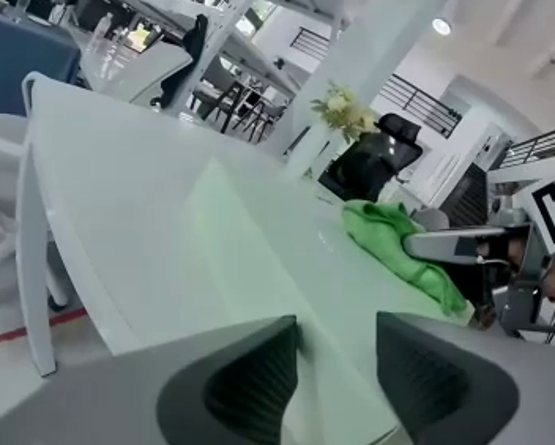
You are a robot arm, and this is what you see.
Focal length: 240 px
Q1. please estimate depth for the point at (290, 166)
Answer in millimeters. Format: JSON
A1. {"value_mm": 729}

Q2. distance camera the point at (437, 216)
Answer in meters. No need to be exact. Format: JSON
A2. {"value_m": 2.23}

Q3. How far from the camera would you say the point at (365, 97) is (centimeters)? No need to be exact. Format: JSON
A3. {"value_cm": 87}

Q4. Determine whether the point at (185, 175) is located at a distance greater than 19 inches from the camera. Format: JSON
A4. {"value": false}

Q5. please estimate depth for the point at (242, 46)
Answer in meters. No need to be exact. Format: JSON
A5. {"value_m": 0.65}

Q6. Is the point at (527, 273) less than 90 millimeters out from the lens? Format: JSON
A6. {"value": false}

